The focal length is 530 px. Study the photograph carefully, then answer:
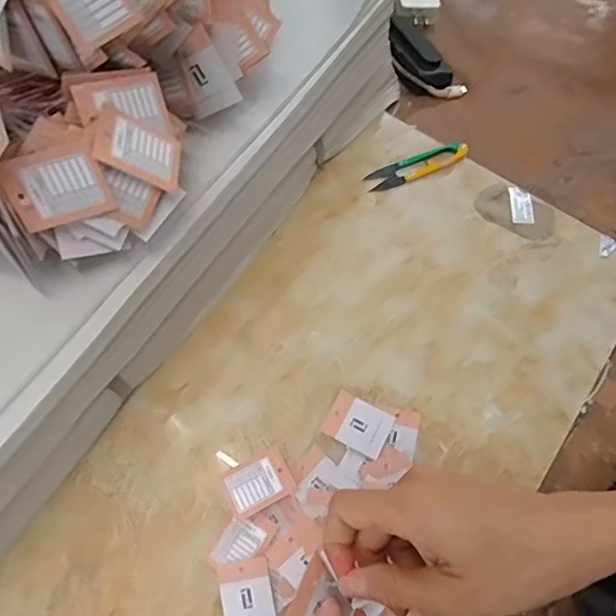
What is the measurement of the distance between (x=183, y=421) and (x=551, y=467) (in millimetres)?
295

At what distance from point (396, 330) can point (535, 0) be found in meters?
0.468

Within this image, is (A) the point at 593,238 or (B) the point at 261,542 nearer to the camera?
(B) the point at 261,542

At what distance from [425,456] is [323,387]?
0.098 meters

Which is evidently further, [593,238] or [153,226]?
[593,238]

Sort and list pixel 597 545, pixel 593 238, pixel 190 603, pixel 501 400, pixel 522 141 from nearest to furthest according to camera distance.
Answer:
1. pixel 597 545
2. pixel 190 603
3. pixel 501 400
4. pixel 593 238
5. pixel 522 141

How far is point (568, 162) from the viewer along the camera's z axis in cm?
52.2

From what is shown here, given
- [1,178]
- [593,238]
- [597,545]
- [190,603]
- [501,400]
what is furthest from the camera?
[593,238]

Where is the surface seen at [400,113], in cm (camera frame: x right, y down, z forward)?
(10.0, -20.7, 56.4)

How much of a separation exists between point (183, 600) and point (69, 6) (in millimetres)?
377

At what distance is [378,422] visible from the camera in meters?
0.415

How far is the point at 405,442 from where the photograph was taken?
1.342ft

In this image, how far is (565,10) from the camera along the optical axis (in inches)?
24.46

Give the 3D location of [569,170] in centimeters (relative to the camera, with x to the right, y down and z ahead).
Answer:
(26.1, -13.7, 51.6)

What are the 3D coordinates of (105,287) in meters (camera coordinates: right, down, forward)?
(-0.132, -0.013, 0.356)

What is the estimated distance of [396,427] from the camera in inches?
16.34

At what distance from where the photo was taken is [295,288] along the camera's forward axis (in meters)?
0.468

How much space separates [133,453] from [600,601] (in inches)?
13.14

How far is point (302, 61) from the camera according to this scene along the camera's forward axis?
0.414 metres

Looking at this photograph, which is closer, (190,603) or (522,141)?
(190,603)

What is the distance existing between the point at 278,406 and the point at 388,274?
151 mm

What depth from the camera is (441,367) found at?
434 mm

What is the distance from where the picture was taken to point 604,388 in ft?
1.401
